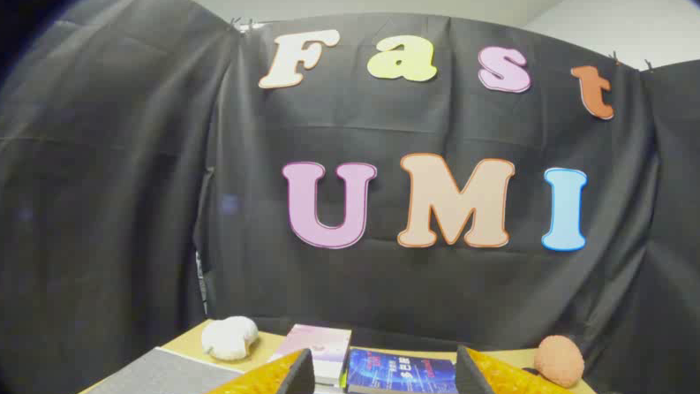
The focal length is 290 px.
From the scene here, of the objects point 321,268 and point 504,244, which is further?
point 321,268

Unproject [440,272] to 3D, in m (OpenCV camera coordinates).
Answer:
(0.287, 0.275, 0.866)

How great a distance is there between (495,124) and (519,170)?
192 mm

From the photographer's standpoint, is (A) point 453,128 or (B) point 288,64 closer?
(A) point 453,128

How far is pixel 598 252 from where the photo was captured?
0.706m

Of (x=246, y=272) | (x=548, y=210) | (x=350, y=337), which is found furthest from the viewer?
(x=246, y=272)

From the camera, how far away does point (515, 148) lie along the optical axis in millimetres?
827

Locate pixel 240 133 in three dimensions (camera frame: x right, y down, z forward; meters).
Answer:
(-0.413, -0.281, 1.017)

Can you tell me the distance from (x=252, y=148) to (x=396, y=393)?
38.34 inches

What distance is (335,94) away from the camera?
3.217ft

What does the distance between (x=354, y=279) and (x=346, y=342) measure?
12.59 inches

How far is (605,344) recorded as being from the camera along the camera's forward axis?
64.6 cm

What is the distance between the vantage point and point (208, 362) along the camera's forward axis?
1.938 ft

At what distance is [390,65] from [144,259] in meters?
1.121

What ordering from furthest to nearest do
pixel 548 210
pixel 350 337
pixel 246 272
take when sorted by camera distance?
pixel 246 272
pixel 548 210
pixel 350 337

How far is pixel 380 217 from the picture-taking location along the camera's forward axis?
3.014 ft

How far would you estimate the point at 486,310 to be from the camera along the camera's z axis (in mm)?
815

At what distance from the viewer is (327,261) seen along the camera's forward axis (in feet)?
3.126

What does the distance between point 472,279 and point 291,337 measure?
1.957 ft

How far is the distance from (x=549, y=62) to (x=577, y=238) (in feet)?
2.543

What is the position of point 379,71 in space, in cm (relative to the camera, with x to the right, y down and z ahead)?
(8.5, -52.2, 94.8)

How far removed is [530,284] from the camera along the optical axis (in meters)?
0.785

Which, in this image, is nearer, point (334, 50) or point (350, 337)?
point (350, 337)
